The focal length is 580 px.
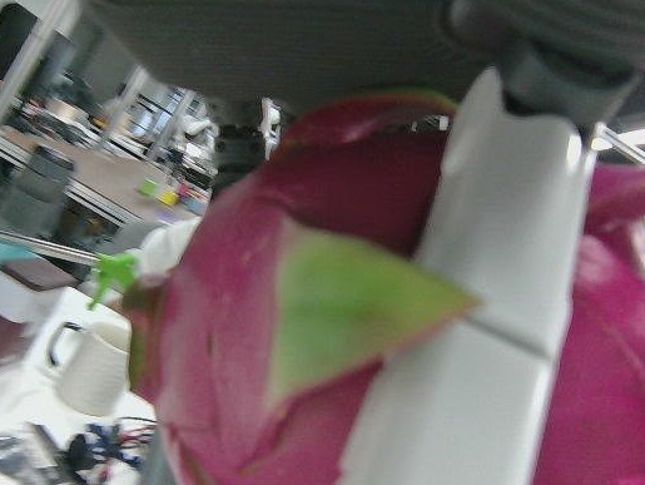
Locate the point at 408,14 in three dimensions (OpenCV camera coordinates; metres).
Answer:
(0.011, -0.030, 0.076)

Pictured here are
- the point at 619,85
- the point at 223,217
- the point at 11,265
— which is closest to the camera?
the point at 619,85

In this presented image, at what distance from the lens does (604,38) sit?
0.065m

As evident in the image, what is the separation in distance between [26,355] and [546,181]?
0.785 m

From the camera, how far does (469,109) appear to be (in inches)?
3.13

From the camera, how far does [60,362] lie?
77.0 centimetres

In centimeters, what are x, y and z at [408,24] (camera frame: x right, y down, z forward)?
(1.1, -2.9, 7.8)

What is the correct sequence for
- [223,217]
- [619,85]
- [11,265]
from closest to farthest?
1. [619,85]
2. [223,217]
3. [11,265]

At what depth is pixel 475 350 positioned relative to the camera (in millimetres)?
66

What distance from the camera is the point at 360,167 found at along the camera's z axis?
0.299ft

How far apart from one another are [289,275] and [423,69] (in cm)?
3.7

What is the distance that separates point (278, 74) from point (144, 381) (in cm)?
6.8

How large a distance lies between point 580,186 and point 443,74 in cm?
2.8

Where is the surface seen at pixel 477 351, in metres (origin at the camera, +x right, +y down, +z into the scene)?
(0.018, 0.012, 0.066)

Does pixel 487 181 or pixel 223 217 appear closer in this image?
pixel 487 181

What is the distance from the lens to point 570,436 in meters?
0.083

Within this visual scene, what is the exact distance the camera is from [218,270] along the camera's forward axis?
10.0cm

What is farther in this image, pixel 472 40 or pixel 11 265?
pixel 11 265

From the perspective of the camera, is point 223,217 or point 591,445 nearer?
point 591,445

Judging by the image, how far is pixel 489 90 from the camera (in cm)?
7.7

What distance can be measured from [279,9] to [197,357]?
0.193ft

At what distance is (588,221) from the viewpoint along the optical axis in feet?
0.302
